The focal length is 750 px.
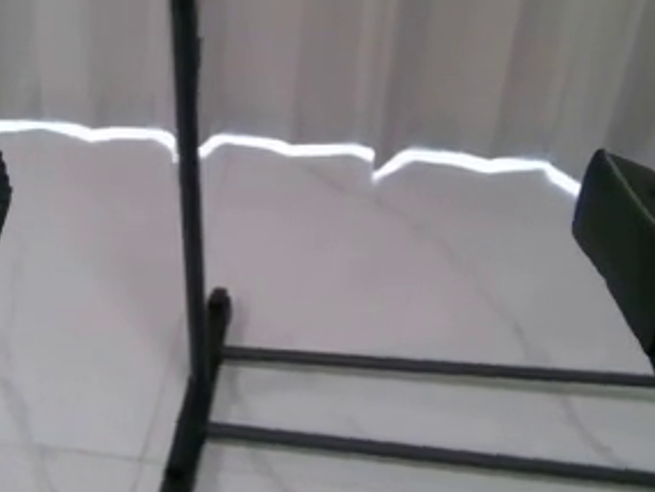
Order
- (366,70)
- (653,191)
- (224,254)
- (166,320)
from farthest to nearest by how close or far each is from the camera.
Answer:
(366,70), (224,254), (166,320), (653,191)

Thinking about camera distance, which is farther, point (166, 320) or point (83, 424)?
point (166, 320)

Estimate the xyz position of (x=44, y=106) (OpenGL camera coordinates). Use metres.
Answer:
(-0.619, 0.304, -1.564)

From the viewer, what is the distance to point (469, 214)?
1456mm

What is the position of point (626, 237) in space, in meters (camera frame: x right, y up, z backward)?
(0.085, 0.003, -0.226)

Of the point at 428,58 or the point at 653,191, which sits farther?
the point at 428,58

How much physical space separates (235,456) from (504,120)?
92.1 centimetres

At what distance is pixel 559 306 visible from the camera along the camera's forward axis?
1266 millimetres

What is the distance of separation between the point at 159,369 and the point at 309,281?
310mm

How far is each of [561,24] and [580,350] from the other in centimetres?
63.3

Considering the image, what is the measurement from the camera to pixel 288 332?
115.9 centimetres

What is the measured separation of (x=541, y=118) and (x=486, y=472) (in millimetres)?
822

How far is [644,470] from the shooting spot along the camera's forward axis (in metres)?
1.02

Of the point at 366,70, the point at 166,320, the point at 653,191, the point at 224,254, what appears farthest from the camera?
the point at 366,70

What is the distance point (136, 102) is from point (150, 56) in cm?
11.2

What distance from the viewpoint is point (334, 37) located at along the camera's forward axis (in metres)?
1.45

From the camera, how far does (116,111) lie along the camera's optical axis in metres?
1.54

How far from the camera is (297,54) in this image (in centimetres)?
146.8

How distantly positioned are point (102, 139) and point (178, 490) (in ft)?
2.90

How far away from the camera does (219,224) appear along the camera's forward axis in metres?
1.36

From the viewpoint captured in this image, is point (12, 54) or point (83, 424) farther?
point (12, 54)

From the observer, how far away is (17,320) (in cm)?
109.9

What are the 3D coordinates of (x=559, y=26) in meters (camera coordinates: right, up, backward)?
(0.435, 0.417, -1.446)
